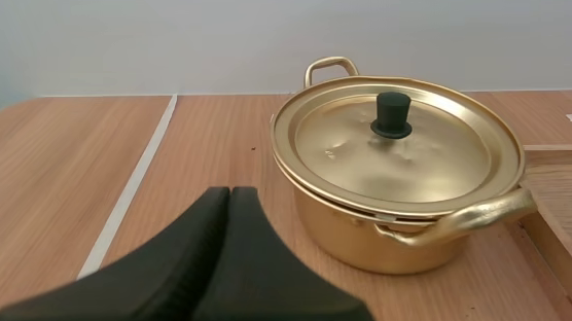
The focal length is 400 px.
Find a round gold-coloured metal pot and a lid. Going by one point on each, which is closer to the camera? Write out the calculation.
Round gold-coloured metal pot: at (394, 206), depth ~ 21.9 cm
Lid: at (405, 147), depth ~ 26.2 cm
Compare the depths: 21.9 < 26.2
Answer: round gold-coloured metal pot
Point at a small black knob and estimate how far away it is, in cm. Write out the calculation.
Pixel: (392, 126)
Edges: (391, 92), (391, 138)
Size in the image = 138 - 92 = 46 px
Physical size ~ 3.2 cm
Distance from the camera = focal length * physical size / size in the image = 400 * 3.2 / 46 = 27.8 cm
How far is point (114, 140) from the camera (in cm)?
42.3
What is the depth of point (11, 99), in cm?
52.2
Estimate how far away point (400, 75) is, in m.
0.483
